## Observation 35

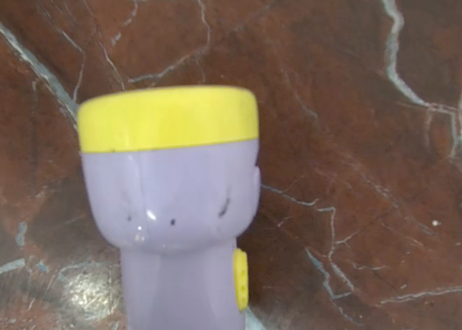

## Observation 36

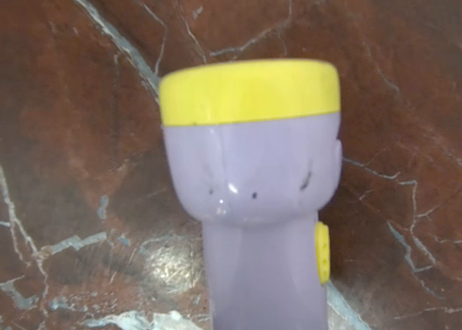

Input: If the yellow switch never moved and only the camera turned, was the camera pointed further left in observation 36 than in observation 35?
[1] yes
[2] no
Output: [1] yes
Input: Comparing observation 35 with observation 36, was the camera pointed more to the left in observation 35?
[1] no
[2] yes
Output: [1] no
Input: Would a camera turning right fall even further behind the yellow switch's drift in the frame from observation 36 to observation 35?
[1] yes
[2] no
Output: [1] yes
